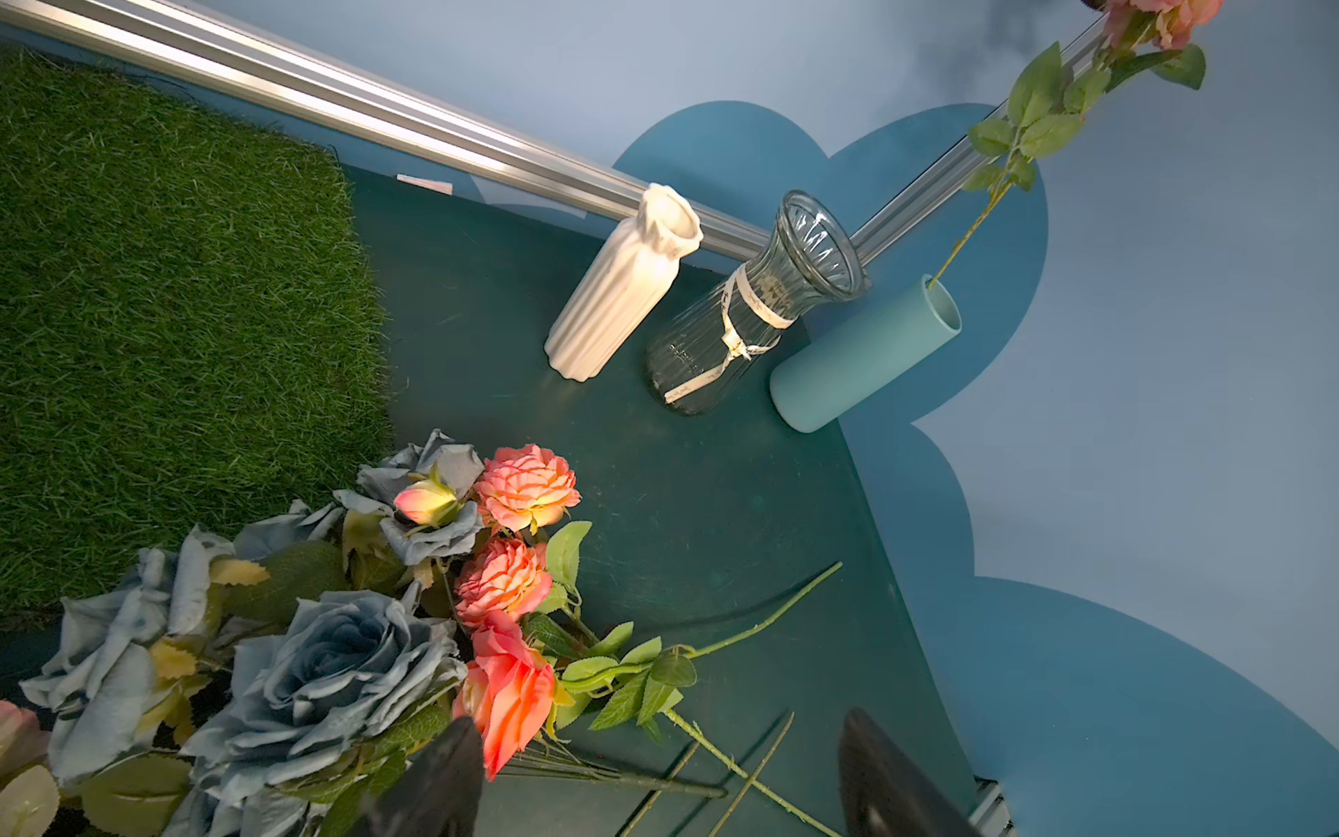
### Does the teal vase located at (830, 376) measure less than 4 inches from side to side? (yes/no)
yes

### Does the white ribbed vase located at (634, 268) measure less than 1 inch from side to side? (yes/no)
no

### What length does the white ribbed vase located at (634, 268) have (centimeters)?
It's about 17.7 centimeters long.

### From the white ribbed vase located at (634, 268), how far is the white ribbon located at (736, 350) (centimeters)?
Best guess: 12.5 centimeters.

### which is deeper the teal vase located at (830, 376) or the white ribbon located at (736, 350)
The teal vase is further.

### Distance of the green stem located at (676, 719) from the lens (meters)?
It's about 0.379 meters away.

